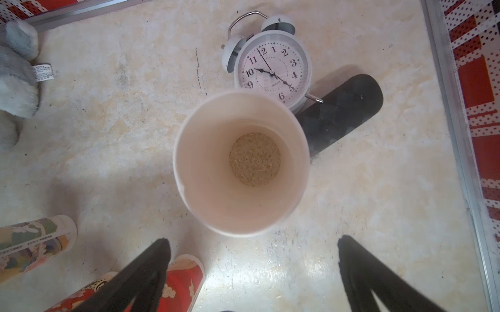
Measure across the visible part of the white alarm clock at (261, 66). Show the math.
Actual size: about 10.1 cm
Opposite edges: (234, 78), (305, 48)
Apparent size = sqrt((305 - 234)^2 + (78 - 48)^2) = 77 px
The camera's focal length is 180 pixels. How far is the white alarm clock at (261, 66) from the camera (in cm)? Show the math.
Depth = focal length * actual size / apparent size = 180 * 10.1 / 77 = 23.6 cm
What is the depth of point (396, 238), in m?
0.262
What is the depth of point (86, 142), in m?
0.310
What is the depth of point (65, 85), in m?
0.317
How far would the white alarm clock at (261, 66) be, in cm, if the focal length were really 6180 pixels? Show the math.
Depth = focal length * actual size / apparent size = 6180 * 10.1 / 77 = 810.6 cm
